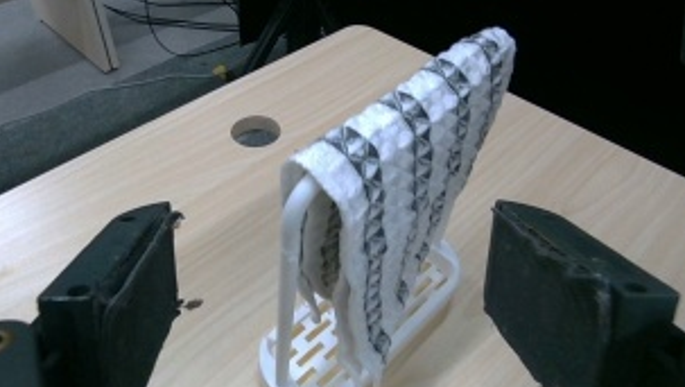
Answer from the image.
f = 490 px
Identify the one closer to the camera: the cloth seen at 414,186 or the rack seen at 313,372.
cloth
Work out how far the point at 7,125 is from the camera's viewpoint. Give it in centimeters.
141.7
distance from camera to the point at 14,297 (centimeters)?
33.0
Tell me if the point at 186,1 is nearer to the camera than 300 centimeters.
yes
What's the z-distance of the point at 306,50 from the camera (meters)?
0.592
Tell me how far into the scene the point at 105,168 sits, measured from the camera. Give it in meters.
0.430
